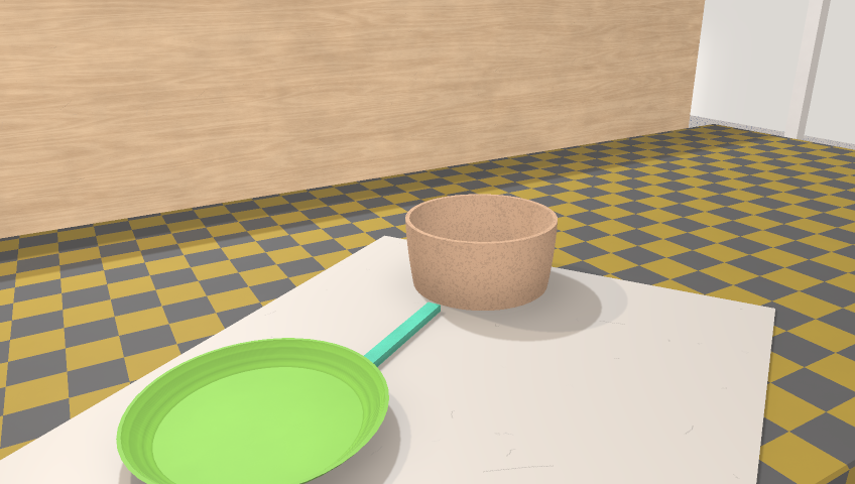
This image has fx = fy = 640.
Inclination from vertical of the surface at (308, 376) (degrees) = 90
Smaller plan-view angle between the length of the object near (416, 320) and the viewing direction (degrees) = 29
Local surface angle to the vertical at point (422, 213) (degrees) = 2
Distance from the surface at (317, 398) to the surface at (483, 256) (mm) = 178
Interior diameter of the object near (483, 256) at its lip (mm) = 128
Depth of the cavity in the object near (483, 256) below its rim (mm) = 61
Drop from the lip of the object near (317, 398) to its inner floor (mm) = 14
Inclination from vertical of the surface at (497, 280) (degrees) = 6
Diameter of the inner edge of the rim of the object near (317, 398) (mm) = 155
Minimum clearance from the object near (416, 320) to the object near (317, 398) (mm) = 13
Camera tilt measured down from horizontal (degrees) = 21
